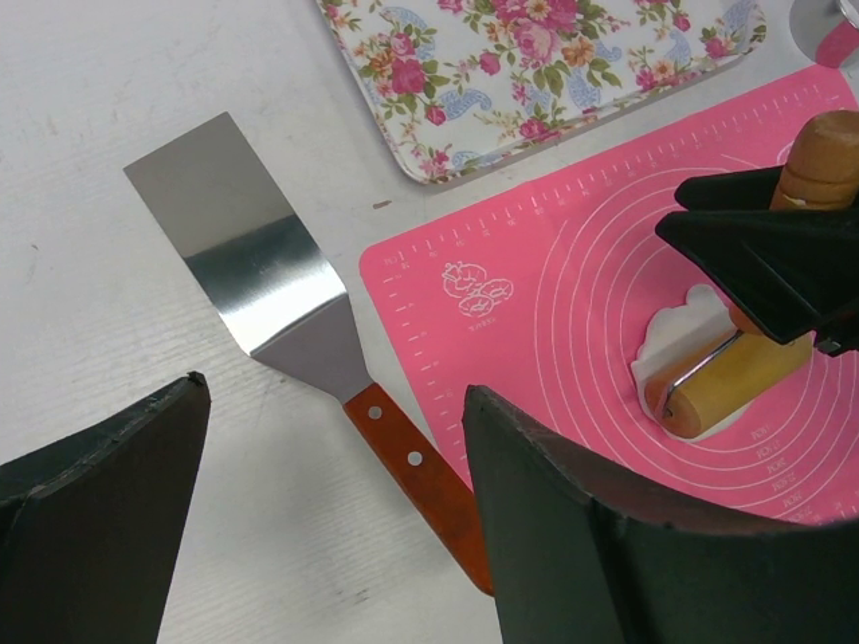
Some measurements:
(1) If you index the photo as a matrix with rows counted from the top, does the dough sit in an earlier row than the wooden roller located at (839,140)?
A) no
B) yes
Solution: A
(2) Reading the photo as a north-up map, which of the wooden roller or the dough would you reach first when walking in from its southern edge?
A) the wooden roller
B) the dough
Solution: B
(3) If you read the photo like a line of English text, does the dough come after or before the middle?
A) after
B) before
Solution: A
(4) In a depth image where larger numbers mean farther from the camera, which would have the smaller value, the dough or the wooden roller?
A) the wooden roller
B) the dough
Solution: A
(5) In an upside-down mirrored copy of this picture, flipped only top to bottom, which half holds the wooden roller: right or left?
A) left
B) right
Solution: B
